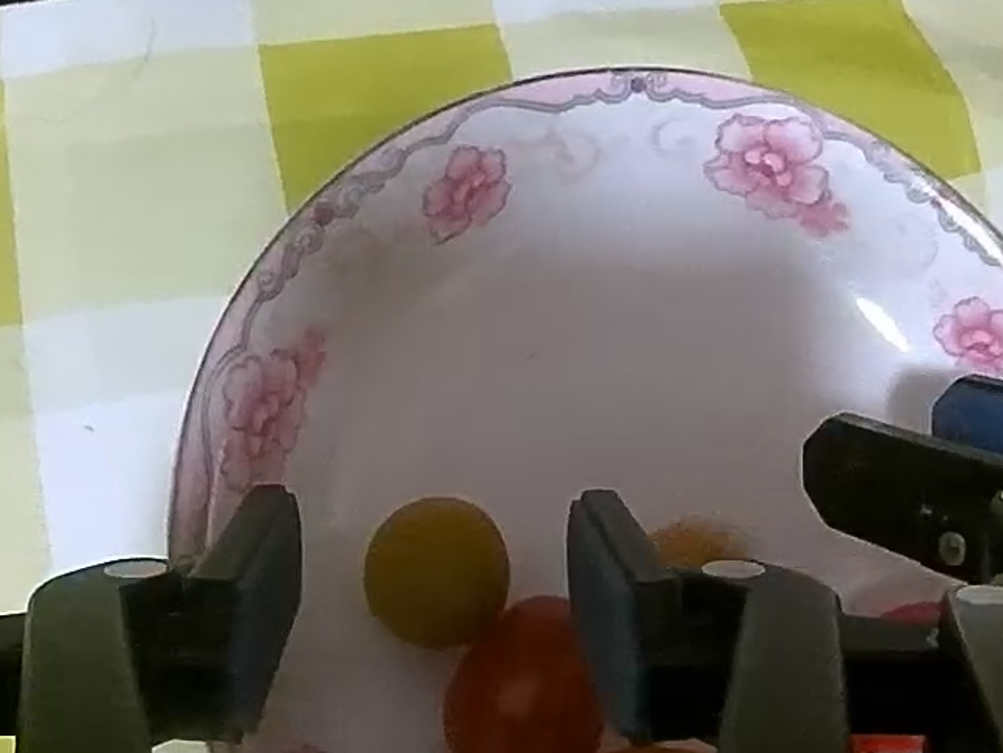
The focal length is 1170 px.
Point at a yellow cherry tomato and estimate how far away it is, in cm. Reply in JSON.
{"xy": [435, 570], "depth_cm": 18.5}
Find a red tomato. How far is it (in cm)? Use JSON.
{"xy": [526, 698], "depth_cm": 17.5}
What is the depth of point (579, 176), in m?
0.230
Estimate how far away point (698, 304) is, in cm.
23.5
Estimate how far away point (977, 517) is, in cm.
14.9
